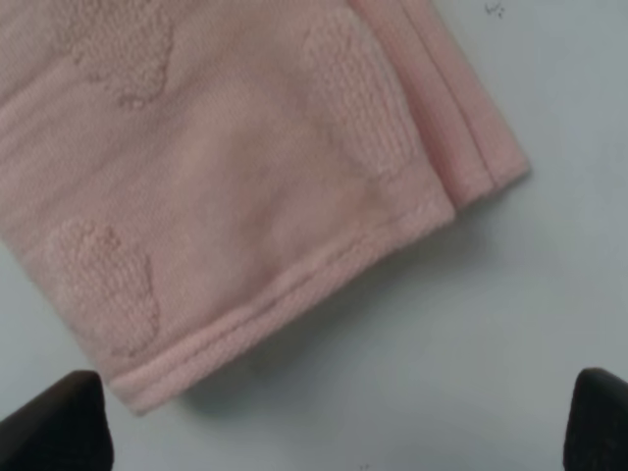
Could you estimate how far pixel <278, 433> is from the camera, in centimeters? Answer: 18.6 cm from the camera.
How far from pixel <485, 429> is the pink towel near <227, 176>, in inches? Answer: About 4.2 in, straight-line.
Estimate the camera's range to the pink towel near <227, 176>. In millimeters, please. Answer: It's about 154 mm away.
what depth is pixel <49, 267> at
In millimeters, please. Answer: About 159 mm from the camera.
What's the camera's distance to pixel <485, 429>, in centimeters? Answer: About 17.8 cm.
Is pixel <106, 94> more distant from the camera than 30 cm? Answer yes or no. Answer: No.
